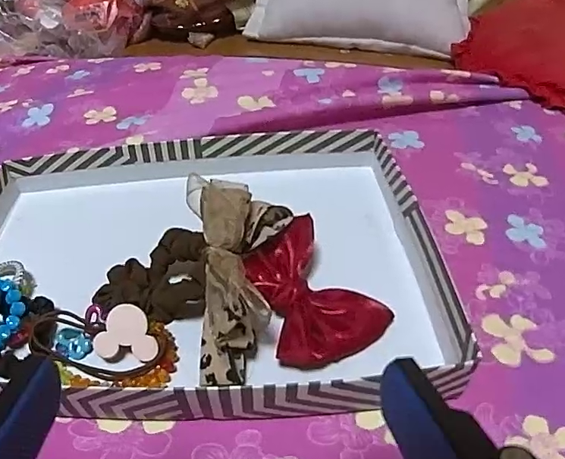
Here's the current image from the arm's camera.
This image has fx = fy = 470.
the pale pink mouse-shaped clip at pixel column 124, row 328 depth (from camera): 244 mm
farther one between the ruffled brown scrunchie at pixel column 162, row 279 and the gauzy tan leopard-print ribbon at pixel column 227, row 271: the ruffled brown scrunchie
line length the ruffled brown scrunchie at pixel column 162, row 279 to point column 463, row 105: 408 mm
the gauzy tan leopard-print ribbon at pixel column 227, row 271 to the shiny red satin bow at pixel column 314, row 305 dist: 51 mm
